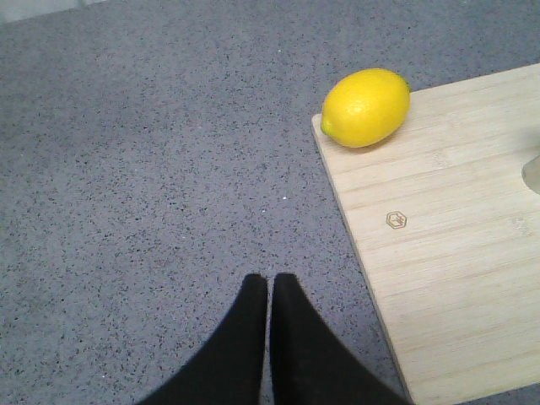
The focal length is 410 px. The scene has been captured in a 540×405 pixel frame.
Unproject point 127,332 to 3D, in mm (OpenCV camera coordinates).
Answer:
(-120, 123, 351)

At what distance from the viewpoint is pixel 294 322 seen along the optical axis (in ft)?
0.284

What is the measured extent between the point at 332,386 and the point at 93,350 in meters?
0.338

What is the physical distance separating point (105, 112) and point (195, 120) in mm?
112

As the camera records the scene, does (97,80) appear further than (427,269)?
Yes

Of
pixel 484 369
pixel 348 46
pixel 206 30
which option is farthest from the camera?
pixel 206 30

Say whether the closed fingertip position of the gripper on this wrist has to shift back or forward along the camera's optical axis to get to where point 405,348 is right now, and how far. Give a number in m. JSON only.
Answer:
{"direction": "forward", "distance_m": 0.188}

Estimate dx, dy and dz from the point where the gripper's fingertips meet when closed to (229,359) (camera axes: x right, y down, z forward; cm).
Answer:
(-0.7, -0.3, -4.4)

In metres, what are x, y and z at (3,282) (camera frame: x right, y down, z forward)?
(-0.247, 0.090, 0.390)

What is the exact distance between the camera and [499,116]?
1.341ft

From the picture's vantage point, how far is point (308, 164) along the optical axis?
0.424 meters

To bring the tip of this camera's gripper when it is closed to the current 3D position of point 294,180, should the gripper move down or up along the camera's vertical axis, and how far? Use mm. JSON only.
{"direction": "up", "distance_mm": 38}

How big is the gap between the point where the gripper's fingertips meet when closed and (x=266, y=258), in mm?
259

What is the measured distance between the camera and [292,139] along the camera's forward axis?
0.445 m

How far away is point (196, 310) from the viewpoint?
0.355m

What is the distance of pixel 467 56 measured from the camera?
18.99 inches

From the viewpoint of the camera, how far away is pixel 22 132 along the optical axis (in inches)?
19.46

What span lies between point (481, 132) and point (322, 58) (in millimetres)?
203

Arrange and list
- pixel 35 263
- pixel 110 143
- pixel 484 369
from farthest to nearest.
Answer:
1. pixel 110 143
2. pixel 35 263
3. pixel 484 369

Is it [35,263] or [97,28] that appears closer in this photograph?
[35,263]

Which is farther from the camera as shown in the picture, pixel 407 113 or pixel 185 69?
pixel 185 69

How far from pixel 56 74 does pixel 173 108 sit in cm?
17.9

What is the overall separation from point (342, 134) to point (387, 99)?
48 mm

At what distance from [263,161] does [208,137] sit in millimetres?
72

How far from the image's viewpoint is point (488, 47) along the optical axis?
1.593 ft

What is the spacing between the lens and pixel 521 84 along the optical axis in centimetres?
42.7

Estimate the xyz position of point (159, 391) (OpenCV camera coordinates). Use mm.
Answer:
(-17, 31, 63)
